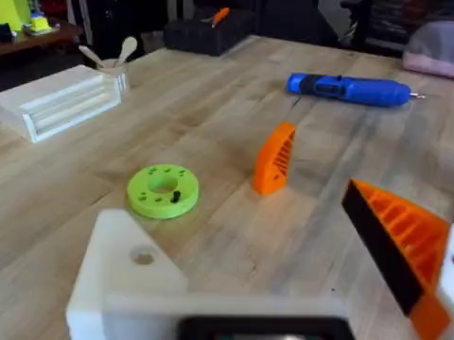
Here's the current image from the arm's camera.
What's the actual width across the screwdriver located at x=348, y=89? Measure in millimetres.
about 43 millimetres
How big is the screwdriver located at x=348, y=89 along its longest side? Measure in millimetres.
about 241 millimetres
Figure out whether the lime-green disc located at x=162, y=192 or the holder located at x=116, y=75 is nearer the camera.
the lime-green disc
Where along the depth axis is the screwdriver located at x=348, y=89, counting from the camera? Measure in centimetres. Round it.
about 62 centimetres
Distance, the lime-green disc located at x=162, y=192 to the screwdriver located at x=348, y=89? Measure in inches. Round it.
about 16 inches
